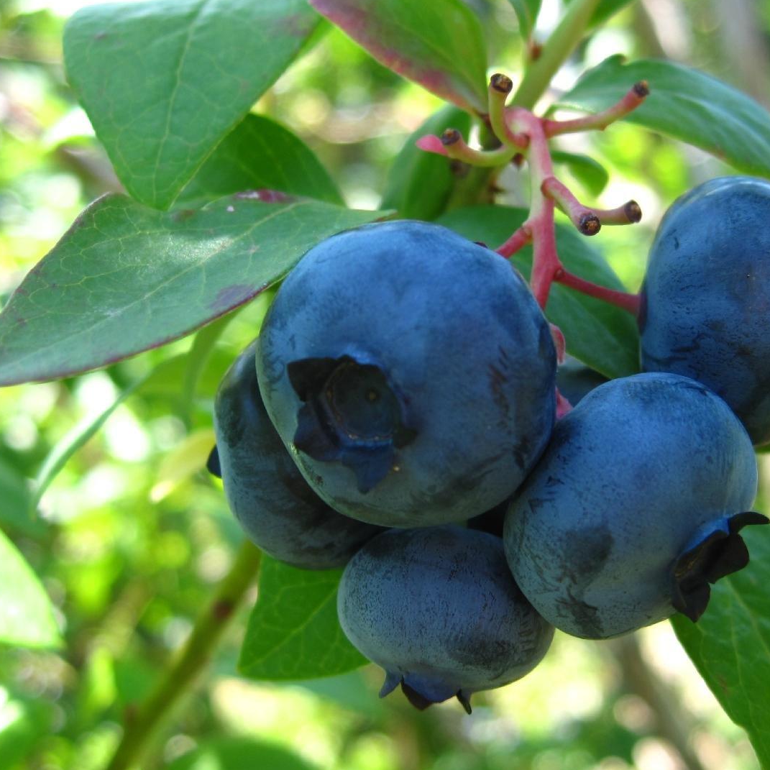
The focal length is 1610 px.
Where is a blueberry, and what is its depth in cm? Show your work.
Location: (409, 373)
Endpoints: (326, 241), (489, 505)
Size in the image = √((489 - 326)² + (505 - 241)²) = 310 px
Actual size ≈ 1.6 cm
Depth = focal length × actual size / size in the image = 1610 × 1.6 / 310 = 8.3 cm
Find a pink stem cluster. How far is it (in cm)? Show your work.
Location: (547, 189)
Endpoints: (498, 74), (567, 410)
Size in the image = √((567 - 498)² + (410 - 74)²) = 343 px
Actual size ≈ 2.0 cm
Depth = focal length × actual size / size in the image = 1610 × 2.0 / 343 = 9.4 cm
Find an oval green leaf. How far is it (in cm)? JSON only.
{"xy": [144, 281], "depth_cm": 8.4}
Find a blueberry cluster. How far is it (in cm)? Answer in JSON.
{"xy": [487, 449], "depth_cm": 8.1}
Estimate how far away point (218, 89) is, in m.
0.09
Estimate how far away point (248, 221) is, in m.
0.09
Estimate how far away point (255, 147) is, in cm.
11.0
